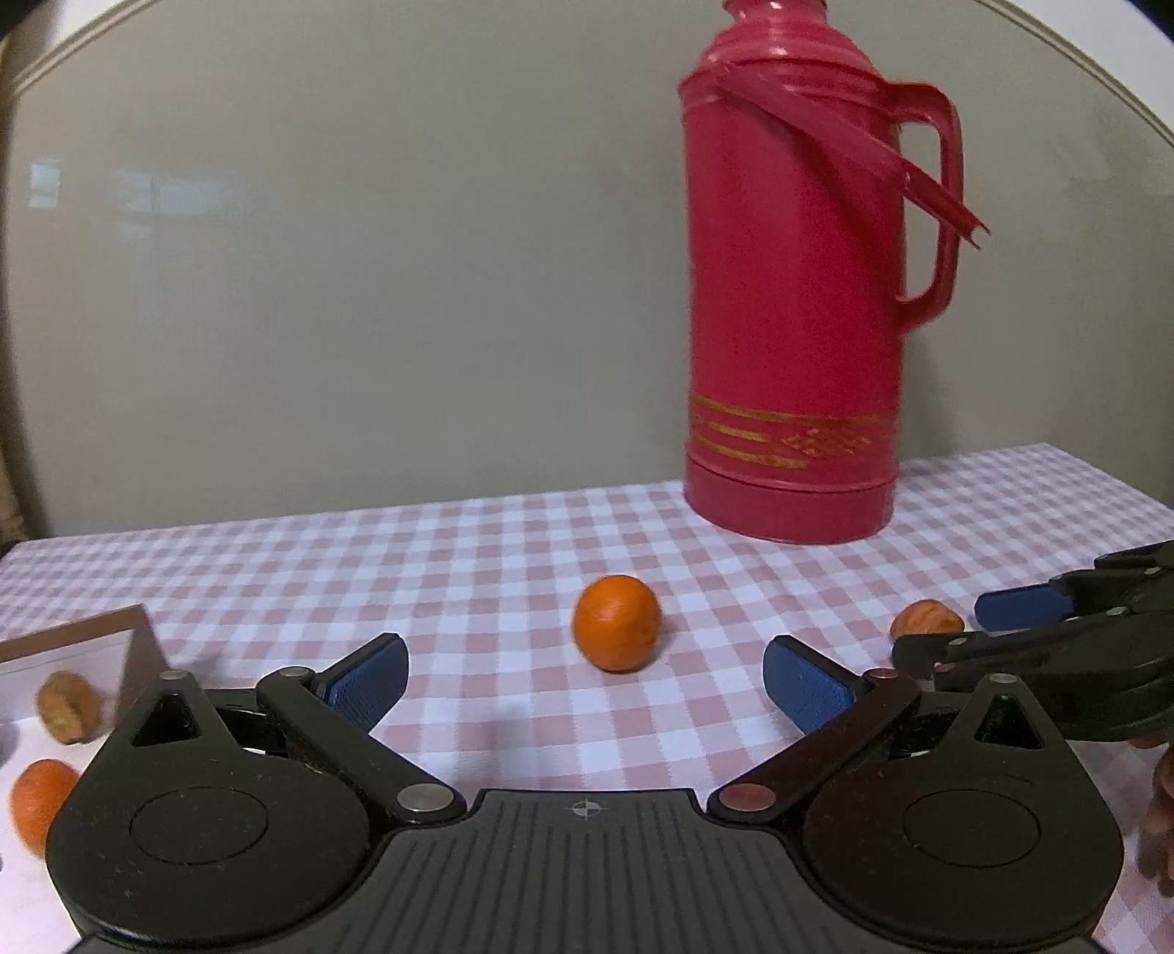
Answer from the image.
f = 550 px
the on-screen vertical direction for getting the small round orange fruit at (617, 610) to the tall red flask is up
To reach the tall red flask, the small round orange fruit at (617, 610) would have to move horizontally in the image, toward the right.
